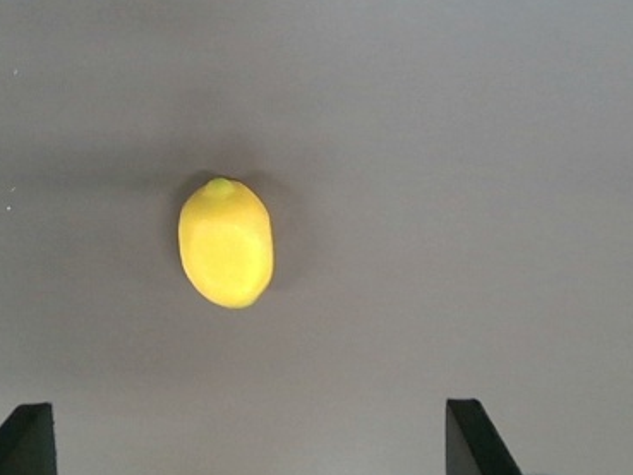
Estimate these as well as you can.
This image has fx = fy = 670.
Prompt: Compute the distance between the fingertips and the lemon.
Response: approximately 255 mm

